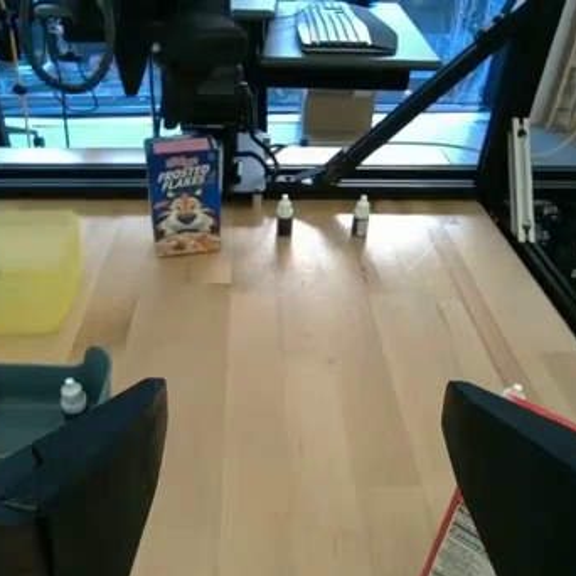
The yellow tray located at (29, 278), left or right of the fingertips, and how much? Answer: 0.21 m to the left.
How far ahead along the tool axis is the yellow tray located at (29, 278) from the TCP? Answer: About 0.36 m.
